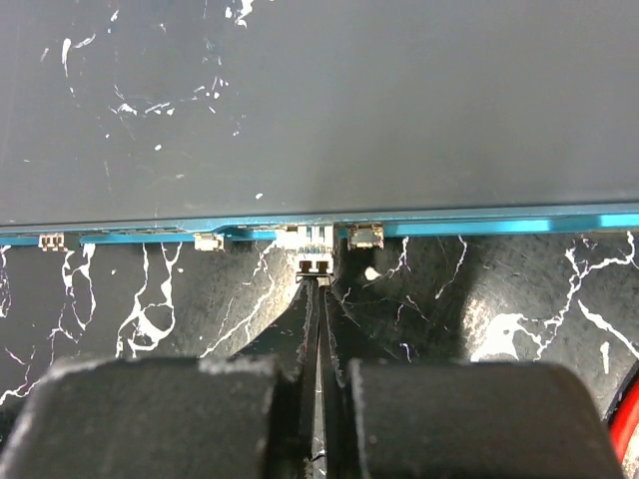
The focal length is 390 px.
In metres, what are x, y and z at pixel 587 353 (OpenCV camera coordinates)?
(0.098, 0.041, 0.143)

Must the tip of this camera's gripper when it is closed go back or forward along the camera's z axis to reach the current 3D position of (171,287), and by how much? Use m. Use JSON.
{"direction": "forward", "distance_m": 0.040}

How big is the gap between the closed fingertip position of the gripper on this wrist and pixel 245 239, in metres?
0.045

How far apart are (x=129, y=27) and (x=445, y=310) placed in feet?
0.552

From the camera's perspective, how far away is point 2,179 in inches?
6.43

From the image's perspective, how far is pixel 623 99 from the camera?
10.7 cm

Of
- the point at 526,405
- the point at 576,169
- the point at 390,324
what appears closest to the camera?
the point at 526,405

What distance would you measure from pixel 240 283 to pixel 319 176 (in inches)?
2.97

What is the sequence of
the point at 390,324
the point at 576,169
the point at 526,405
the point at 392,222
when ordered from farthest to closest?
the point at 390,324
the point at 392,222
the point at 576,169
the point at 526,405

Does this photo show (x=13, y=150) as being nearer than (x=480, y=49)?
No

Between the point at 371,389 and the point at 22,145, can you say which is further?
the point at 22,145

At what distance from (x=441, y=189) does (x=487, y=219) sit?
17mm

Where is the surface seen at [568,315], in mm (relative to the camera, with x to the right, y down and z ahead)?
(92, 27, 145)

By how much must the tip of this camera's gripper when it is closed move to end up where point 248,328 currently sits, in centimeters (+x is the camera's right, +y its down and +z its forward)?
(-3.2, 1.9, 2.8)

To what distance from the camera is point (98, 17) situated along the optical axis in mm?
156

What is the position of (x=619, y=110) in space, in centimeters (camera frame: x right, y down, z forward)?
(8.2, -3.7, 10.7)

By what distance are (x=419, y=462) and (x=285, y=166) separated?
11.2 cm

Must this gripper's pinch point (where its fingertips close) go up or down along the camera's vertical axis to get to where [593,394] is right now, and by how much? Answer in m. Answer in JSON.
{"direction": "down", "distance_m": 0.036}

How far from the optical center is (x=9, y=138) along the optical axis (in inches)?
6.44

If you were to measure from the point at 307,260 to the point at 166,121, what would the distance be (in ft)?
0.242

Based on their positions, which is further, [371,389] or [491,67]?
[491,67]

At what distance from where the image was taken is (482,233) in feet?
0.494

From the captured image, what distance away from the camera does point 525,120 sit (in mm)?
113

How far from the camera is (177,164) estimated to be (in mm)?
142

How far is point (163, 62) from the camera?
0.482 ft

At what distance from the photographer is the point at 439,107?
0.393ft

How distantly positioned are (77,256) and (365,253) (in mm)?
153
